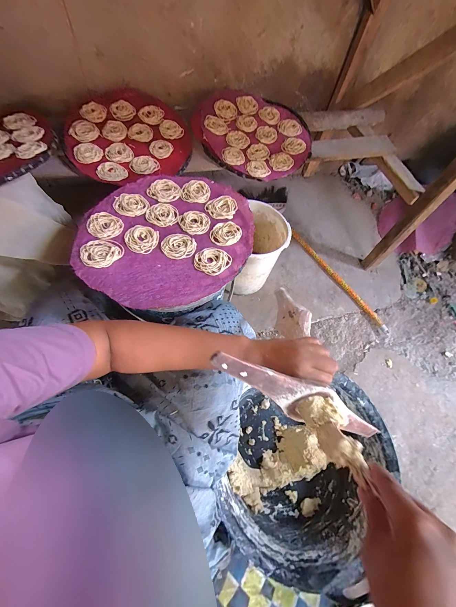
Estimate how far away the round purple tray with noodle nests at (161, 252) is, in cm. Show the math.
Edges: (73, 243), (253, 243)
True size ≈ 38.4 cm
Size in the image = 253 − 73 = 180 px
Focal length ≈ 250 px
Depth = focal length × true size ÷ size in the image = 250 × 38.4 ÷ 180 = 53.3 cm
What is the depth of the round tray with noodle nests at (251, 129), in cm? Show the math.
Edges: (192, 113), (311, 155)
True size ≈ 40.1 cm
Size in the image = √((311 − 192)² + (155 − 113)²) = 126 px
Depth = focal length × true size ÷ size in the image = 250 × 40.1 ÷ 126 = 79.6 cm
